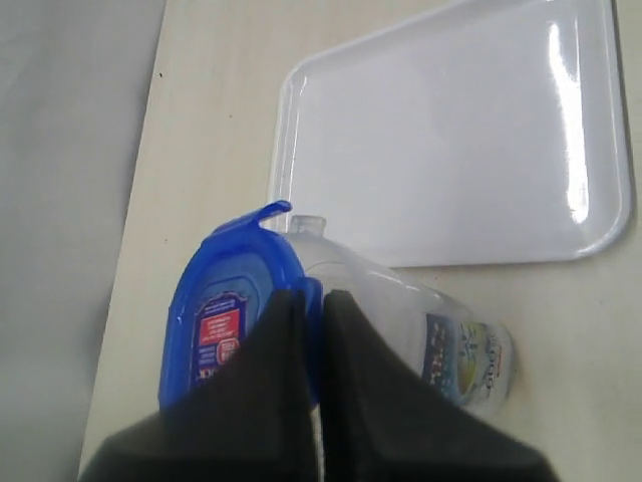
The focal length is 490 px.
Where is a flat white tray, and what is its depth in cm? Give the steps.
Location: (451, 131)
Edge pixels: (276, 139), (626, 126)
Size in pixels = √((626 − 276)² + (139 − 126)²) = 350 px
True size ≈ 26.5 cm
Distance = focal length × true size ÷ size in pixels = 490 × 26.5 ÷ 350 = 37.1 cm
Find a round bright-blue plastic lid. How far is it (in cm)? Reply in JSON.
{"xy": [221, 300], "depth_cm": 15.0}
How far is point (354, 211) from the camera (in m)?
0.37
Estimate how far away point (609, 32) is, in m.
0.28
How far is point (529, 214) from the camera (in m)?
0.29
